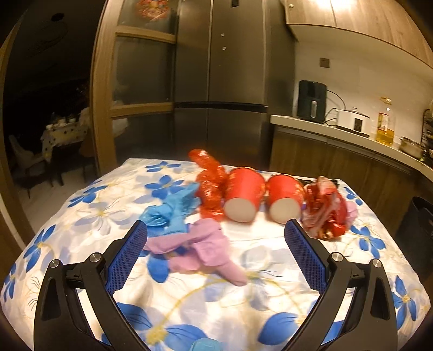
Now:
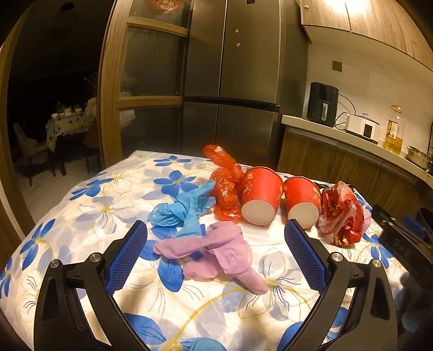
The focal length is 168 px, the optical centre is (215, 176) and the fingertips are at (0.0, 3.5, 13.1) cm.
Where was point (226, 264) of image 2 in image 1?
[206, 256]
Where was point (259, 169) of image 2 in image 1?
[241, 170]
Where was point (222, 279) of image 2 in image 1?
[204, 272]
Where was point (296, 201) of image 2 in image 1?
[276, 197]
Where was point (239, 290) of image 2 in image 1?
[220, 281]
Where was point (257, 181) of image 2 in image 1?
[238, 180]
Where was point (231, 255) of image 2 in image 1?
[211, 249]
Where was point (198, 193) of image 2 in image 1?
[183, 194]
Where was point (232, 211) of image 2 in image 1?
[215, 210]
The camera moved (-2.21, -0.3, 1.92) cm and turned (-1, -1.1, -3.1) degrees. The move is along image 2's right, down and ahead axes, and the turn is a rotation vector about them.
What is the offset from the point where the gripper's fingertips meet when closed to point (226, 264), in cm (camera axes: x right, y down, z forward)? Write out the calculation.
Match in image 1: (206, 256)
Lens distortion: too large to triangulate
Estimated depth: about 14.6 cm
Right of the camera: about 1.1 cm
Down from the camera: about 8.5 cm
Offset = (right, down, depth) - fingertips = (1.1, 8.5, 14.6) - (0.0, 3.5, 13.1) = (1.1, 5.0, 1.5) cm
Between the fingers? no
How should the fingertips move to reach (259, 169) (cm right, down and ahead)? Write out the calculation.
Match in image 1: (241, 170)
Lens distortion: too large to triangulate
Estimated depth: about 27.9 cm
Right of the camera: about 7.5 cm
Down from the camera: about -1.2 cm
Offset = (right, down, depth) - fingertips = (7.5, -1.2, 27.9) - (0.0, 3.5, 13.1) = (7.5, -4.7, 14.8) cm
Between the fingers? no
